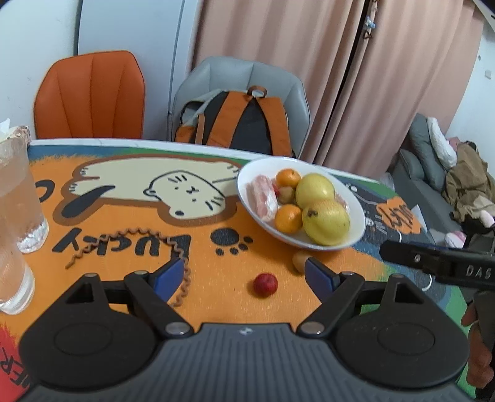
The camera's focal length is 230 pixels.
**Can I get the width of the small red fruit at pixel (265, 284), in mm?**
27 mm.

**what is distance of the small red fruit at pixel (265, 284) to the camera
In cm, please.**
23.4 cm.

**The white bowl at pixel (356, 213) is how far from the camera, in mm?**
343 mm.

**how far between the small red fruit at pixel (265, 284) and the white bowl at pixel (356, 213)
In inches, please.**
8.1 in.

